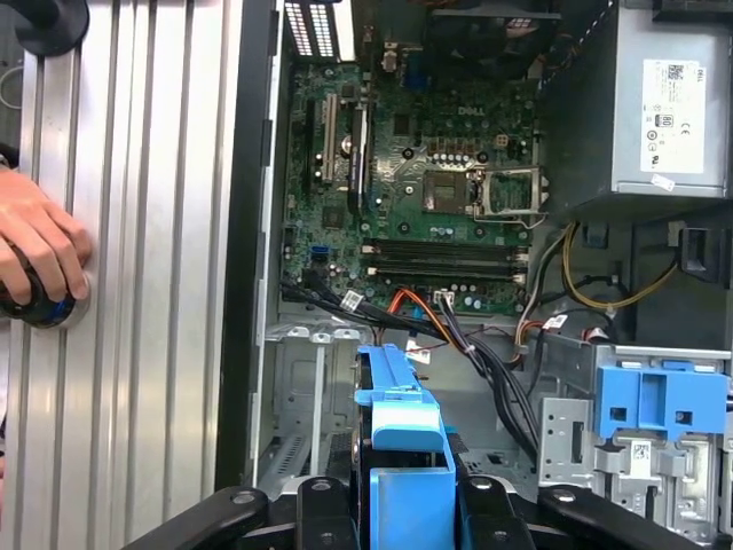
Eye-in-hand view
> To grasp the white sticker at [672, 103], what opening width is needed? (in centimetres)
4.3 cm
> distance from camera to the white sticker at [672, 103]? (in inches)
12.2 in
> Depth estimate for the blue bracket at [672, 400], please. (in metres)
0.292 m
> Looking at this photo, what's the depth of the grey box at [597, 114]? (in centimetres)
33.7 cm
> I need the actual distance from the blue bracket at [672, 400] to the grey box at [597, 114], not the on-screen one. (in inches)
8.2 in
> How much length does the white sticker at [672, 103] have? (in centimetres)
7.7 cm
